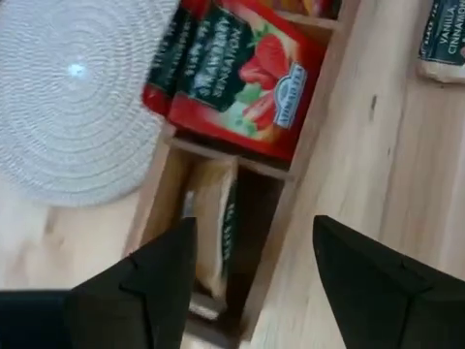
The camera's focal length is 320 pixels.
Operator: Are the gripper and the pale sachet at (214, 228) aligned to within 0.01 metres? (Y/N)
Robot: N.
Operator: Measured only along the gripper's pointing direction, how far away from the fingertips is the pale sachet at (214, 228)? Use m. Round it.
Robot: Approx. 0.03 metres.
